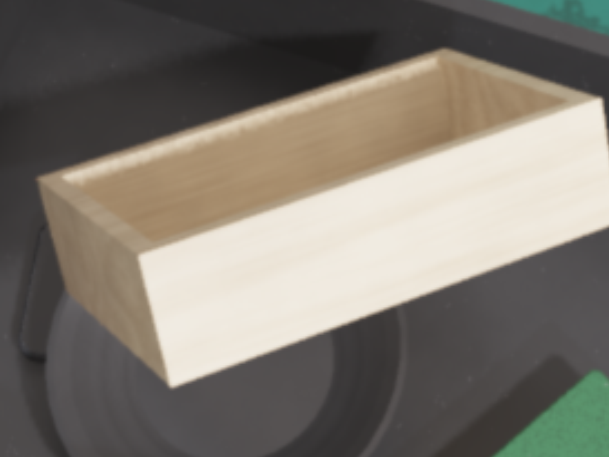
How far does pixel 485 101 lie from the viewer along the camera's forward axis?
29.37 inches

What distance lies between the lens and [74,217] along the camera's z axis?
0.685 metres

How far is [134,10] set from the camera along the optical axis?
34.93 inches

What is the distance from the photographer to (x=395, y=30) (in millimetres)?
833

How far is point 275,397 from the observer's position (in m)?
0.769

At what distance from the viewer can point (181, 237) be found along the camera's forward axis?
62.5 centimetres
